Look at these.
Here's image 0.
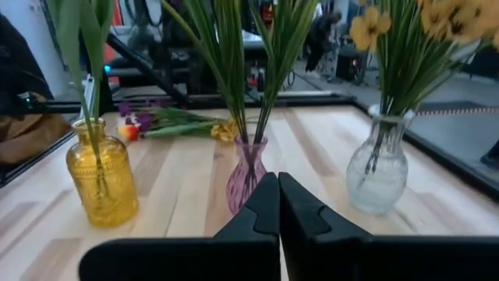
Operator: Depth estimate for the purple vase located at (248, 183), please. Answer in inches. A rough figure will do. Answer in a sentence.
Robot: In this image, the depth of the purple vase located at (248, 183) is roughly 12 in.
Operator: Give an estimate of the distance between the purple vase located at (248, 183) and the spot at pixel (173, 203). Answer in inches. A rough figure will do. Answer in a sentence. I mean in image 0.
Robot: The Euclidean distance from the purple vase located at (248, 183) to the spot at pixel (173, 203) measures 5 in.
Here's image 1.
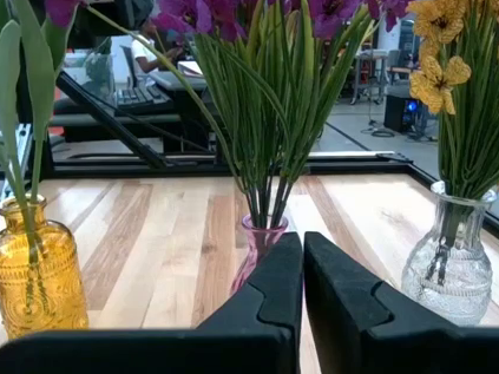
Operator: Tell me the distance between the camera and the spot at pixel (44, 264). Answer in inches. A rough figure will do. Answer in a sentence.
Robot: As far as I can tell, the spot at pixel (44, 264) is 12 in from the camera.
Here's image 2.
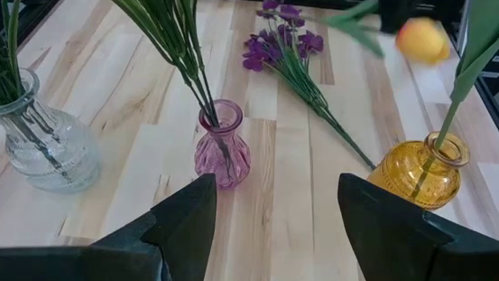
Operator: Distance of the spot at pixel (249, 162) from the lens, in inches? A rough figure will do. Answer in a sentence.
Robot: In camera coordinates, the spot at pixel (249, 162) has a depth of 13 in.
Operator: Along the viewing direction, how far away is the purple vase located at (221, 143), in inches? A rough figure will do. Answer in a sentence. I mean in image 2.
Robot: The depth of the purple vase located at (221, 143) is 11 in.
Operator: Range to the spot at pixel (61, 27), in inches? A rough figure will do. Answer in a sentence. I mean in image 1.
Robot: Seen from the camera, the spot at pixel (61, 27) lies at a depth of 10 in.
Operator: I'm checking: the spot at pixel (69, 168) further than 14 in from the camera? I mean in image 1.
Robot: yes
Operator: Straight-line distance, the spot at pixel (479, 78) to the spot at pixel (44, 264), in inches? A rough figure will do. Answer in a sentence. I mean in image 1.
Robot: The spot at pixel (479, 78) and the spot at pixel (44, 264) are 14 in apart.
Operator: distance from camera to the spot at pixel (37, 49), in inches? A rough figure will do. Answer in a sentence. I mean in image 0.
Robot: The z-distance from the camera to the spot at pixel (37, 49) is 133 in.
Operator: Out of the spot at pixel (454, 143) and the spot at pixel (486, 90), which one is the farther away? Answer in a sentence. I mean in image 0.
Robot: Between the spot at pixel (454, 143) and the spot at pixel (486, 90), the one lying at greater depth is the spot at pixel (486, 90).
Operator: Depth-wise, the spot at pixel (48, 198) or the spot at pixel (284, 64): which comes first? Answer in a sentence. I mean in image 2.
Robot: Looking at the spot at pixel (48, 198) and the spot at pixel (284, 64), the camera sits closer to the spot at pixel (48, 198).
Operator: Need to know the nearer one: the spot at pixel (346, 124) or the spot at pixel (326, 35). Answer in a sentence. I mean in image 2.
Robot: Depth-wise, of the spot at pixel (346, 124) and the spot at pixel (326, 35), the nearer is the spot at pixel (346, 124).
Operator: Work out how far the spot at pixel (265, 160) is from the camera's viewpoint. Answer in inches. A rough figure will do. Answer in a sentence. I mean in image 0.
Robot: The camera is separated from the spot at pixel (265, 160) by 18 in.
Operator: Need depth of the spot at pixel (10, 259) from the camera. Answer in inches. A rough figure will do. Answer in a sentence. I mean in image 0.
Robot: The spot at pixel (10, 259) sits 11 in from the camera.
